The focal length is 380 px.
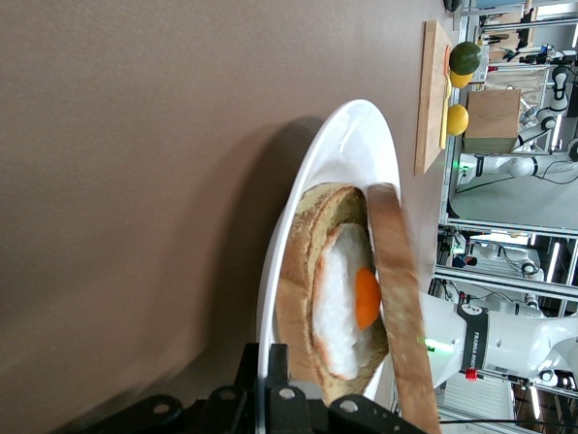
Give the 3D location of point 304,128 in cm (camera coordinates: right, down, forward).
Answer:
(0.8, -5.0, 21.3)

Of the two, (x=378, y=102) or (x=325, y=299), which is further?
(x=378, y=102)

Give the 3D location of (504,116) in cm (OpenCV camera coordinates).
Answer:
(145.8, -67.4, 252.7)

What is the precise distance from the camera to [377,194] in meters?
0.212

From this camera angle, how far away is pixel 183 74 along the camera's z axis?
0.399ft

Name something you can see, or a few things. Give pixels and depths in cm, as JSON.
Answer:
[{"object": "egg slice", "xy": [339, 297], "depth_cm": 19.1}]

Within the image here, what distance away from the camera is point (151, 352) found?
12.1cm

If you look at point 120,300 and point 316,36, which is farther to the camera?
point 316,36

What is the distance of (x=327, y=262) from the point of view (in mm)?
189

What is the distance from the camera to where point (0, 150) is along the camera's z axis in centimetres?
7.7

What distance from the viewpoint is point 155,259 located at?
119 millimetres

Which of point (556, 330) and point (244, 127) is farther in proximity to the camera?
point (556, 330)

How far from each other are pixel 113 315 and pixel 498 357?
0.744 meters

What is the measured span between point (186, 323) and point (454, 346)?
685mm

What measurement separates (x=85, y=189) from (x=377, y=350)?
6.90 inches

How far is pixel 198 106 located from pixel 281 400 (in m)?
0.100

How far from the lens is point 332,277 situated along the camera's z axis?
7.45 inches

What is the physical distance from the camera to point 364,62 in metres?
0.305
